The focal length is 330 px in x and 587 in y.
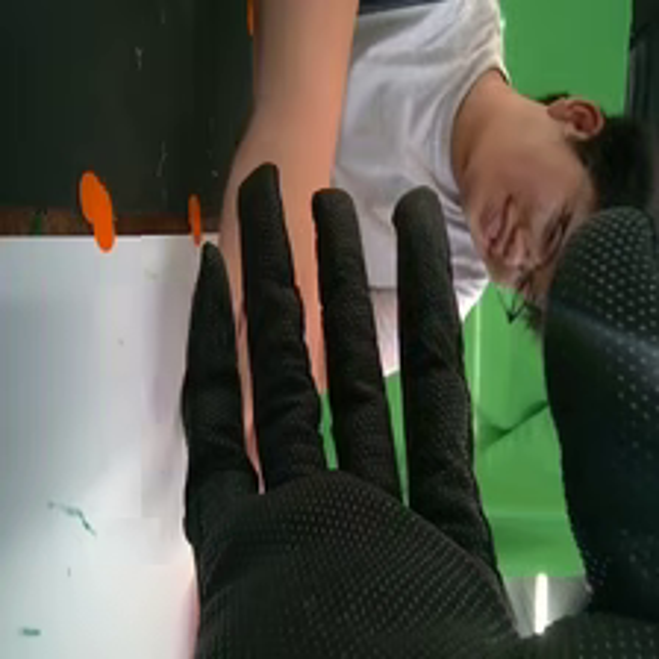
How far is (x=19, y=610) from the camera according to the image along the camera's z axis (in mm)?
123

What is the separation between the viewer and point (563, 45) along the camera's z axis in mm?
1297

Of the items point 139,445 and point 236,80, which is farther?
point 236,80

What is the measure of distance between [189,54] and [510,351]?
1415 mm

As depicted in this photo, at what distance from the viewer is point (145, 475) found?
0.188 meters

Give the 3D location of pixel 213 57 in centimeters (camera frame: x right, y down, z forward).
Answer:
(-9.6, -12.2, 26.6)

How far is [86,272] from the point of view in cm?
15.2

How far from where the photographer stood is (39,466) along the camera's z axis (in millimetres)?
131

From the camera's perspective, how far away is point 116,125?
6.66 inches

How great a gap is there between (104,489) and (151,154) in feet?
0.353

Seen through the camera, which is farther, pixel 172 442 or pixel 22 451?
pixel 172 442

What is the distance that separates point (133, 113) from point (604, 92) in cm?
166.0

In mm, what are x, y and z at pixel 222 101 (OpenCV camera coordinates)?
(-93, -107, 279)

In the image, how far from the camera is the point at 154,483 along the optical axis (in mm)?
196

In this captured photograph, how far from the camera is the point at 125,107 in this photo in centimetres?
17.5

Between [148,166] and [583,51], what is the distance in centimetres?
164.0

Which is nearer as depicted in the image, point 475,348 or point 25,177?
point 25,177
